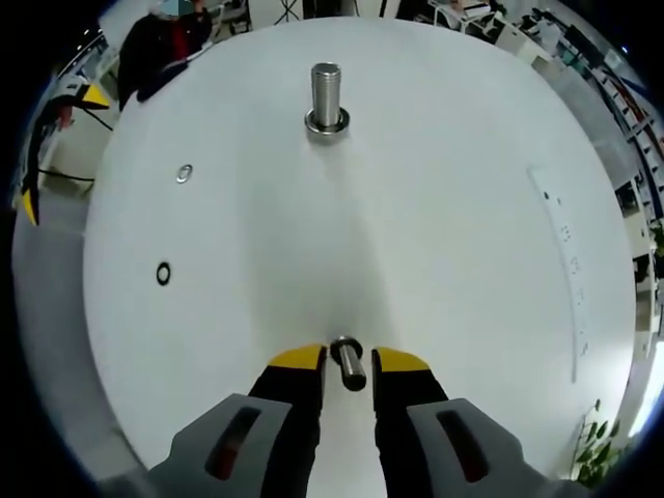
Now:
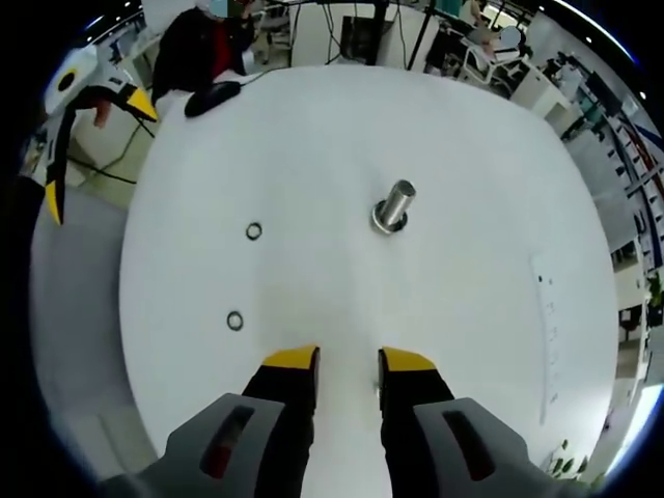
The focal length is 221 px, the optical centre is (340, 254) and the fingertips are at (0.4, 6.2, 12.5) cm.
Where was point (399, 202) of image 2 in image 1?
[326, 87]
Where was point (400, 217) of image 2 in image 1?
[338, 113]
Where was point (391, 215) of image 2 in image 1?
[325, 112]
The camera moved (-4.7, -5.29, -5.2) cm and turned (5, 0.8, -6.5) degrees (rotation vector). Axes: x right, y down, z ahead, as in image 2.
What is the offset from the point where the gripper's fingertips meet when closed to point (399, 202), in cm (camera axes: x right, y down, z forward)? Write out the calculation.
Match in image 1: (326, 87)
Lens distortion: too large to triangulate
Depth: about 17.0 cm
Right of the camera: about 4.8 cm
Down from the camera: about -4.1 cm
From the fingertips = (right, down, depth) - fingertips = (4.8, -4.1, 17.0) - (0.4, 6.2, 12.5) = (4.4, -10.3, 4.5) cm
Between the fingers? no
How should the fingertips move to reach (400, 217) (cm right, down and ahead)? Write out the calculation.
Match in image 1: (338, 113)
Lens distortion: too large to triangulate
Depth: about 20.3 cm
Right of the camera: about 5.8 cm
Down from the camera: about -3.5 cm
From the fingertips = (right, down, depth) - fingertips = (5.8, -3.5, 20.3) - (0.4, 6.2, 12.5) = (5.4, -9.7, 7.8) cm
Between the fingers? no
